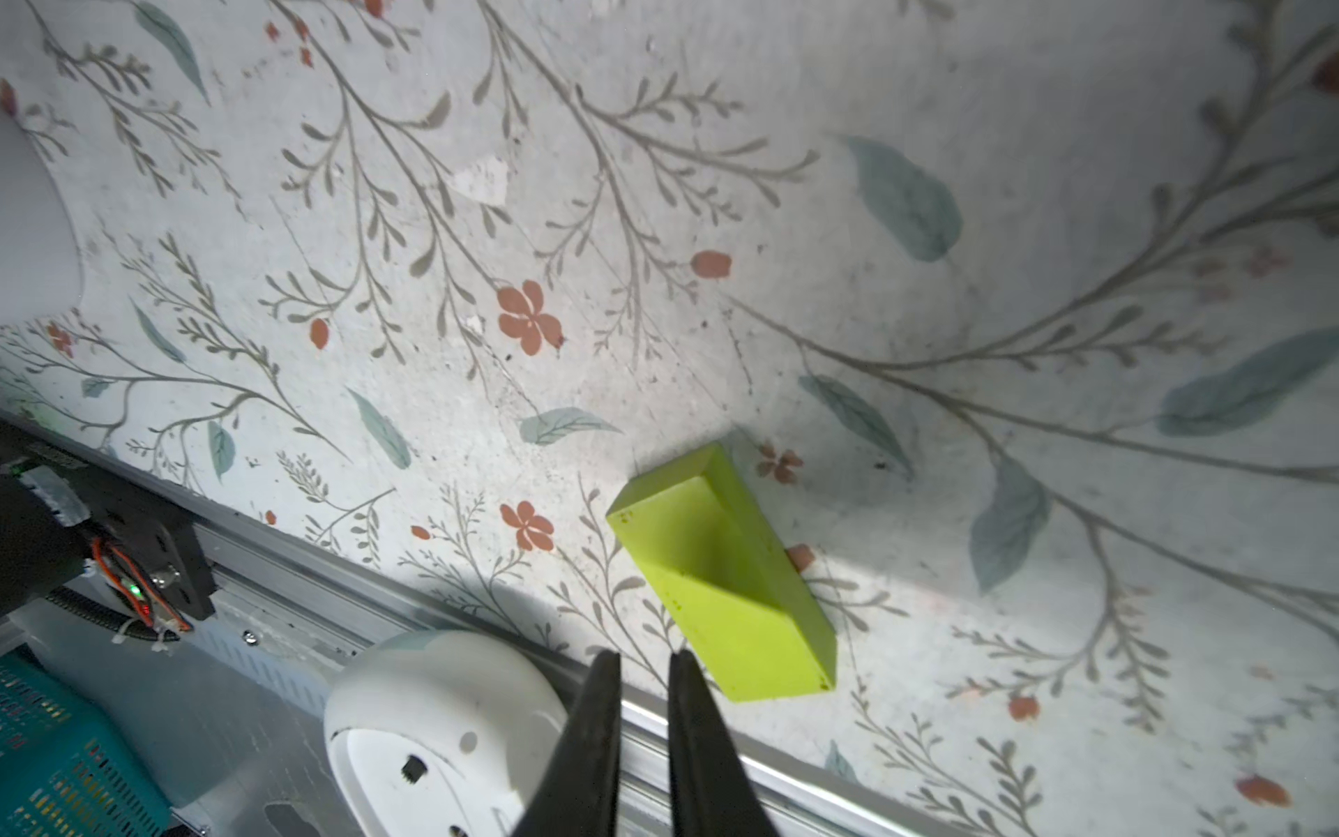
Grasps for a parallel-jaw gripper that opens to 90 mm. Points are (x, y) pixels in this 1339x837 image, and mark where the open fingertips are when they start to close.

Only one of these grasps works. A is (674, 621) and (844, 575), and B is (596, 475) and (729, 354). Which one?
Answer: A

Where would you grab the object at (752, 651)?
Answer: [[594, 502], [886, 624]]

